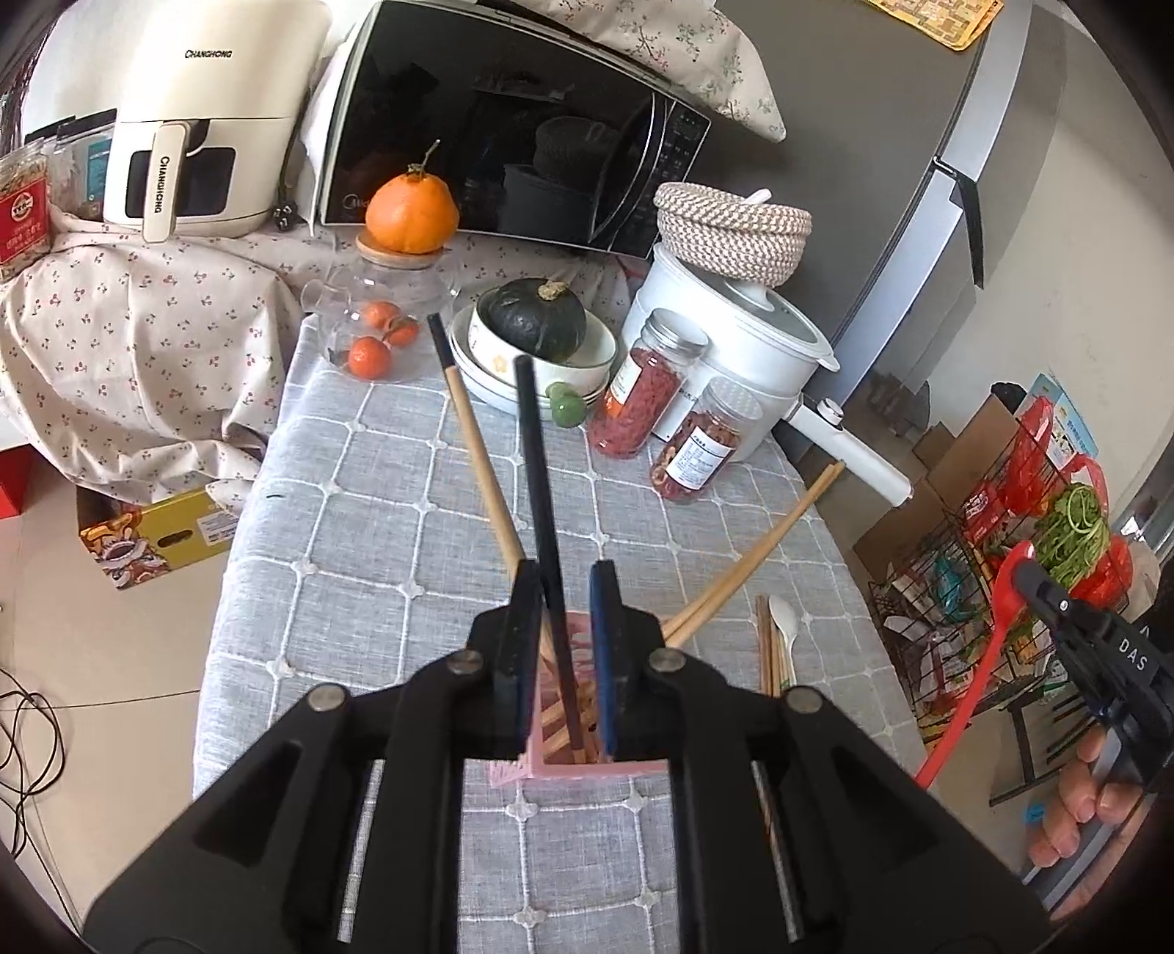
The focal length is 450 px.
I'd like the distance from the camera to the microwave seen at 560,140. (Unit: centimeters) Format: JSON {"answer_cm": 41.4}
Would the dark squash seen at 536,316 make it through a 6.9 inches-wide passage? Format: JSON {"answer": true}
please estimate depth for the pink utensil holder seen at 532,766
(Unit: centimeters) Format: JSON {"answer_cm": 13.8}
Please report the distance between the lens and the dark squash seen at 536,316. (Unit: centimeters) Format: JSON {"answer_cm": 40.0}
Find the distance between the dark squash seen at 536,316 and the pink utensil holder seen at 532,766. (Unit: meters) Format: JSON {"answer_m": 0.359}
